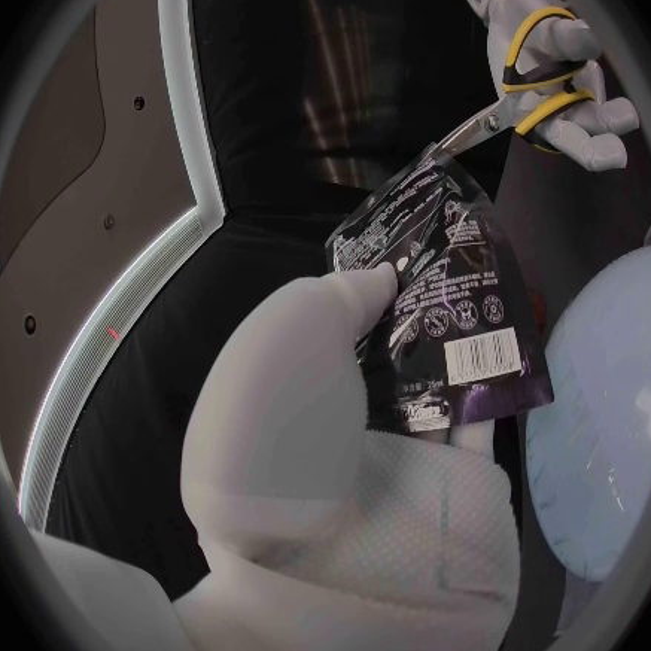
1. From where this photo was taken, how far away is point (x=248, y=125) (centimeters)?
Estimated at 95.6 cm.
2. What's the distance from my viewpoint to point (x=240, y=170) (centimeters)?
Point (x=240, y=170) sits about 115.8 cm away.
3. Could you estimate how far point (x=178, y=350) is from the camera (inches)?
Looks like 31.5 in.
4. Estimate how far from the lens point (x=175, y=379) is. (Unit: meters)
About 0.723 m.
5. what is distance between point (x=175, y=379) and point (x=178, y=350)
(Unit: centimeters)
Around 12.6 cm.
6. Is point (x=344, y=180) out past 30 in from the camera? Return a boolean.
True
